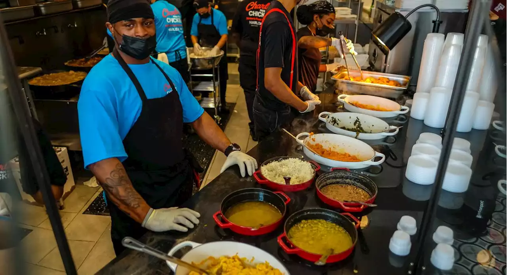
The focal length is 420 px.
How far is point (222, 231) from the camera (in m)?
1.336
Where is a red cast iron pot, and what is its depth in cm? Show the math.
Position in the image: (322, 216)
Edges: (278, 238), (358, 226)
Size in the image = sqrt((358 - 278)**2 + (238 - 226)**2) = 81 px
True size ~ 25.1 cm
Distance from the camera = focal length * true size / size in the image = 420 * 25.1 / 81 = 130.1 cm
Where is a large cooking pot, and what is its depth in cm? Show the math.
Position in the image: (222, 250)
Edges: (168, 252), (281, 262)
Size in the image = sqrt((281 - 168)**2 + (262 - 252)**2) = 113 px
True size ~ 32.3 cm
Distance from the camera = focal length * true size / size in the image = 420 * 32.3 / 113 = 120.1 cm
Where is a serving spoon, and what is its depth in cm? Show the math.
Position in the image: (159, 254)
Edges: (121, 240), (221, 271)
Size in the image = sqrt((221 - 121)**2 + (271 - 240)**2) = 105 px
True size ~ 28.0 cm
Distance from the camera = focal length * true size / size in the image = 420 * 28.0 / 105 = 112.0 cm
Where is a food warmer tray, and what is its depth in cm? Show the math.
Position in the image: (370, 86)
Edges: (331, 77), (408, 86)
Size in the image = sqrt((408 - 331)**2 + (86 - 77)**2) = 78 px
True size ~ 50.7 cm
Distance from the camera = focal length * true size / size in the image = 420 * 50.7 / 78 = 273.0 cm
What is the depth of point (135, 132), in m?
1.576
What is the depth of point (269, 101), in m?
2.449
